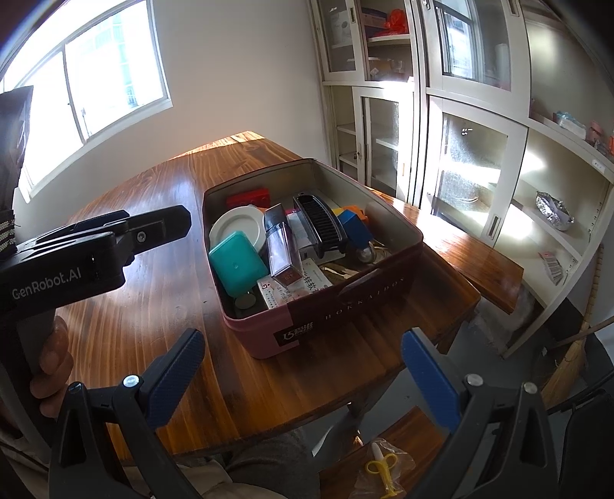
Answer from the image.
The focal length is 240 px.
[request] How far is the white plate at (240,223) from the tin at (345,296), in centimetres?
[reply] around 14 centimetres
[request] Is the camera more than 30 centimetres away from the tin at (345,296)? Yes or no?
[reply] no
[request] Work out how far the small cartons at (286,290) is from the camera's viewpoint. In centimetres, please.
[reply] around 18 centimetres
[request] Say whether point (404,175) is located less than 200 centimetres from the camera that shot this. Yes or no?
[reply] yes
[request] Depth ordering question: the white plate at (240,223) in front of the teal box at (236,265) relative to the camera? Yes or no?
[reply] no
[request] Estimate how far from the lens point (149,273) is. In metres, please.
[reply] around 0.29 metres
